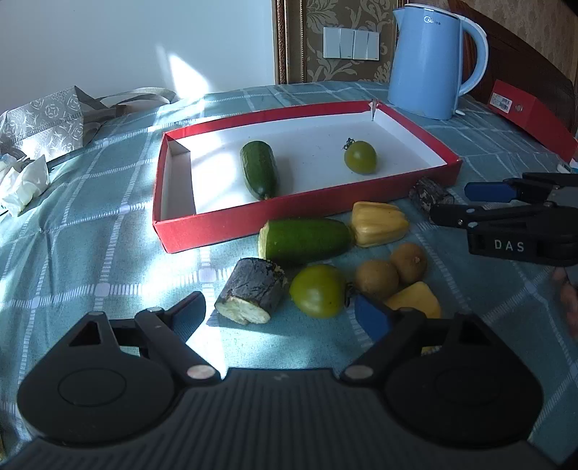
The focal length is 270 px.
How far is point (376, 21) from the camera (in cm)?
54.9
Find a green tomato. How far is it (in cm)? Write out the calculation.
Pixel: (360, 156)
Opposite edges: (360, 140), (360, 174)
Apparent size = 174 - 140 = 34 px
Real size ≈ 3.5 cm
Distance from the camera = focal length * real size / apparent size = 270 * 3.5 / 34 = 27.8 cm
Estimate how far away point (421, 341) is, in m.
0.08
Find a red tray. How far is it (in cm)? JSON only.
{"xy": [231, 228], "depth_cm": 20.4}
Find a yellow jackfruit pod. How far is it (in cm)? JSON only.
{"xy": [378, 224], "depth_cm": 19.6}
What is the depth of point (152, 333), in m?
0.08
